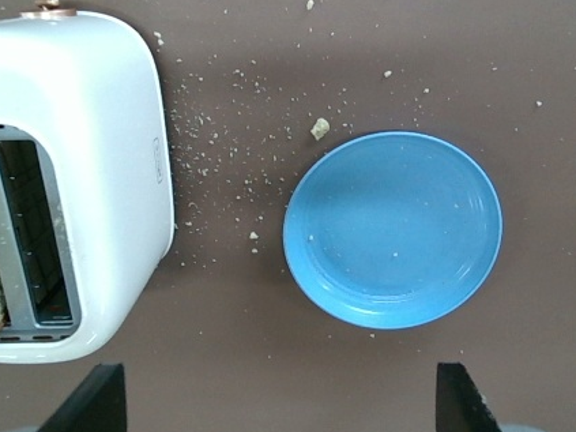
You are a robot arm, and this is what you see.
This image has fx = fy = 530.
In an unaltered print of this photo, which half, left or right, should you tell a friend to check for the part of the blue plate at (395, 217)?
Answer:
right
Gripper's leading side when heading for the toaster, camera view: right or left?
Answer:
left
